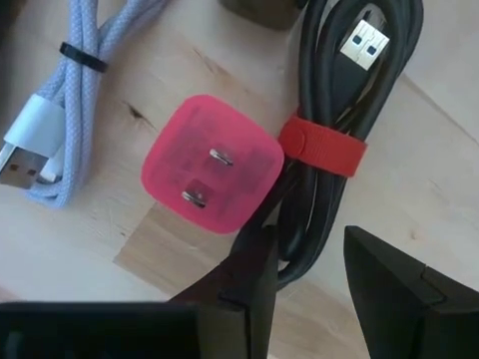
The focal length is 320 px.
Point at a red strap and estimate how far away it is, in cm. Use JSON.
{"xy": [314, 144], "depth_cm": 10.7}
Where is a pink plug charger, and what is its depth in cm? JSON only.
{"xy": [213, 166], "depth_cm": 9.3}
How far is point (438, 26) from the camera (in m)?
0.131
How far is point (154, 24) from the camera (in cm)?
11.7
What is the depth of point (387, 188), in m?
0.143
